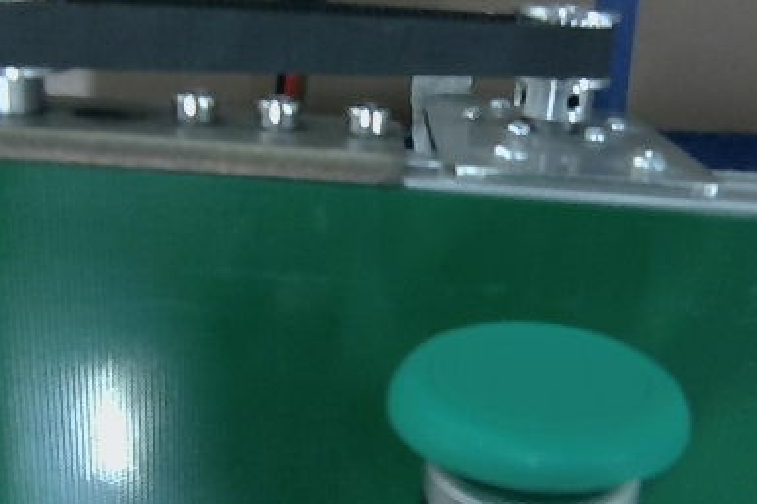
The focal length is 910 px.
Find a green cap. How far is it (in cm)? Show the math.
Location: (522, 406)
Edge pixels: (389, 407), (687, 407)
Span in pixels = 687 - 389 = 298 px
True span ~ 4.1 cm
Depth = focal length * true span / span in pixels = 910 * 4.1 / 298 = 12.5 cm
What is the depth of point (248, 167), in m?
0.146
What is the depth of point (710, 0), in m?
0.212
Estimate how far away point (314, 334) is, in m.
0.157
